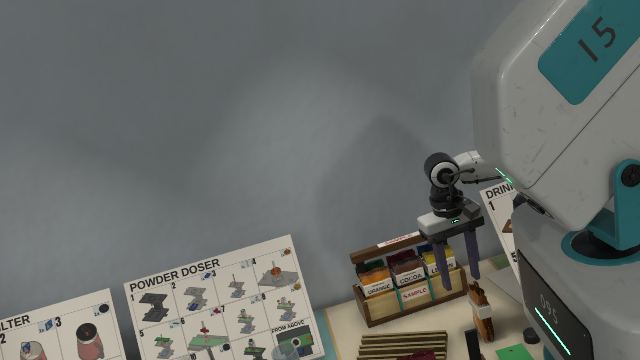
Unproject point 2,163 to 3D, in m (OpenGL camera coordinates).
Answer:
(-0.726, 0.038, -1.383)

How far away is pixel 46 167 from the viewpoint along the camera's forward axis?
1402 mm

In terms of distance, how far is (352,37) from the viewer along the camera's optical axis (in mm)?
1414

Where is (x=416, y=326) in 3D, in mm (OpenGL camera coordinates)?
(234, -355, -1466)

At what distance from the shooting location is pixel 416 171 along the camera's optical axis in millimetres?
1552

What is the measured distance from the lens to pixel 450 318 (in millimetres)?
1462

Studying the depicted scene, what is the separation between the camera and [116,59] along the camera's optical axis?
1348 millimetres

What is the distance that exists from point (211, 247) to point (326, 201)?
0.314 m

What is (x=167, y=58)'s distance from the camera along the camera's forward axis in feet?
4.477

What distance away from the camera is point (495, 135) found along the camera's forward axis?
0.622 meters

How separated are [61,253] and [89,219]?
114 mm

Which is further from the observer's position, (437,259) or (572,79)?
(437,259)

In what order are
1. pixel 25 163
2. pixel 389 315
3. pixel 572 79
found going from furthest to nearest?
pixel 389 315 → pixel 25 163 → pixel 572 79

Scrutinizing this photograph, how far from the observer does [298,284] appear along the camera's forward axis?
147.0 centimetres

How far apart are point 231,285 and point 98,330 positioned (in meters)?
0.332

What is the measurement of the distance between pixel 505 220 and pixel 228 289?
0.687m

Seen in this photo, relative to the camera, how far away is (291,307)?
57.52 inches

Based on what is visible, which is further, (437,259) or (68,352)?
(68,352)

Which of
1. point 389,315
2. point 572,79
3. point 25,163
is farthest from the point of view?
point 389,315

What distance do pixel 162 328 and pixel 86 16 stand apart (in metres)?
0.734

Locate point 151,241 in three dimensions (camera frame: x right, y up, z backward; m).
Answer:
(-0.418, -0.153, -1.502)

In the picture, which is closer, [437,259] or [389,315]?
[437,259]

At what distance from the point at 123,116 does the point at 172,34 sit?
0.724 feet
